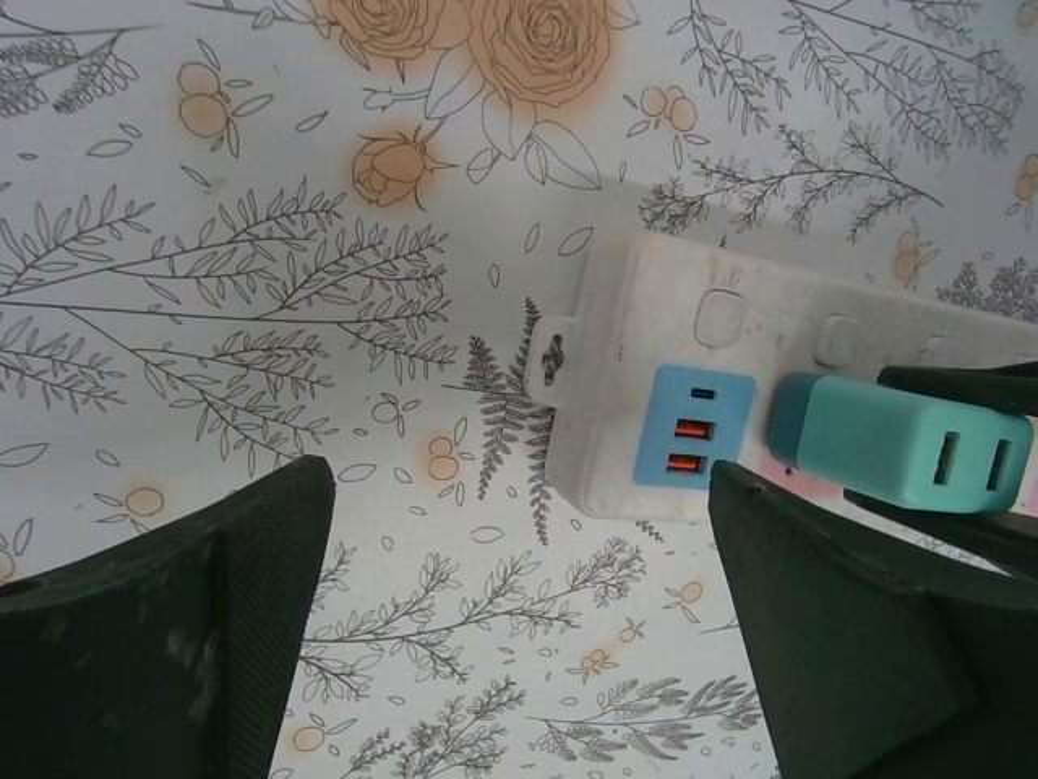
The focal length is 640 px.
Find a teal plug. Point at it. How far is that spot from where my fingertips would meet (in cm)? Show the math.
Where the fingertips would meet: pixel (518, 471), depth ≈ 14.9 cm
Teal plug: pixel (920, 453), depth ≈ 13.9 cm
Ahead = object depth − fingertip depth = 13.9 − 14.9 = -1.0 cm
Right of the fingertips ≈ 8.9 cm
Down from the fingertips ≈ -0.5 cm
Straight-line distance = √(ahead² + right² + down²) = √((-1.0)² + 8.9² + (-0.5)²) = 9.0 cm
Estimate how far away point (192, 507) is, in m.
0.168
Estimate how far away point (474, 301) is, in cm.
18.0
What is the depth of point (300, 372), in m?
0.170
